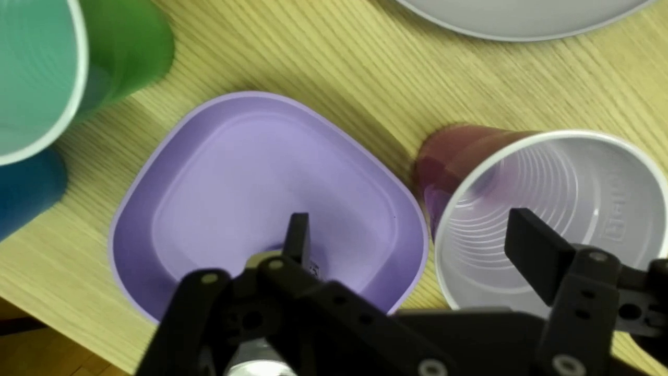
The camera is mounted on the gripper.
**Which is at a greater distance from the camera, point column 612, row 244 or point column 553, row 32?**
Point column 553, row 32

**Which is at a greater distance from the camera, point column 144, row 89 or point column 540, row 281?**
Point column 144, row 89

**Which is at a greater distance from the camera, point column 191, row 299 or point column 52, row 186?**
Point column 52, row 186

